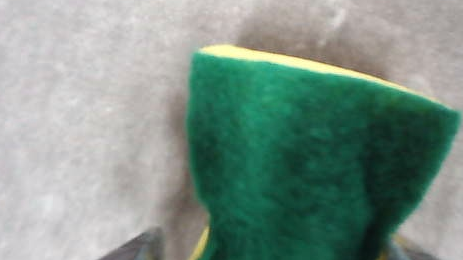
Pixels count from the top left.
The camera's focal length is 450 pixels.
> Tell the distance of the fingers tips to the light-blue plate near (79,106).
I don't see the light-blue plate anywhere in the frame.
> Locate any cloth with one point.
(292,243)
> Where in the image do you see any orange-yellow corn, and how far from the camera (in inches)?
I can't spot any orange-yellow corn.
